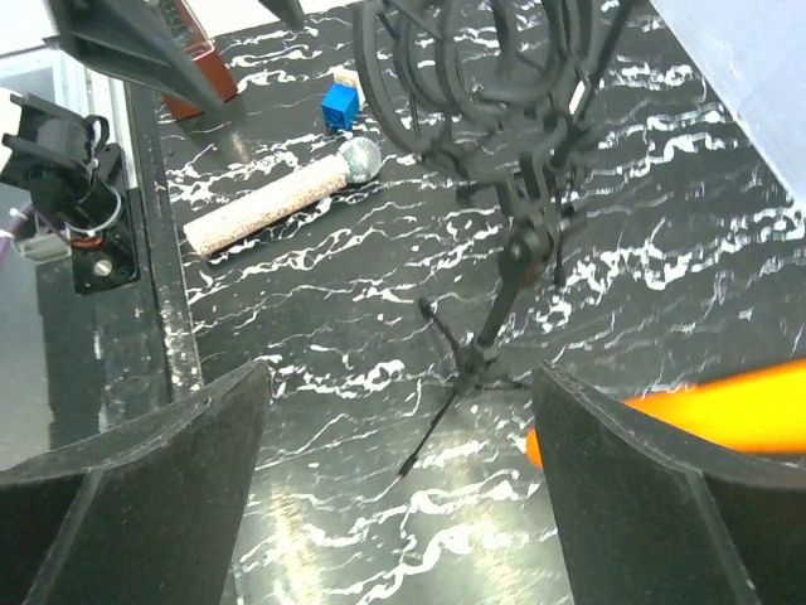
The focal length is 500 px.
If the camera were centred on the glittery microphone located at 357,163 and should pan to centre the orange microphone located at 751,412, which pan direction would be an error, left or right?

left

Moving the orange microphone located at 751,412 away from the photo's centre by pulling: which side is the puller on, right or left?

right

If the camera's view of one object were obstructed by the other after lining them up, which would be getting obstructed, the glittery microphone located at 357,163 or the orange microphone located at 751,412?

the glittery microphone

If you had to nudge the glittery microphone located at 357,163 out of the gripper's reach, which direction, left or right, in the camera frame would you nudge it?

left

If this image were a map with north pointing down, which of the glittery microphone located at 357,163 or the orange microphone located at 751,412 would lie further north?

the orange microphone

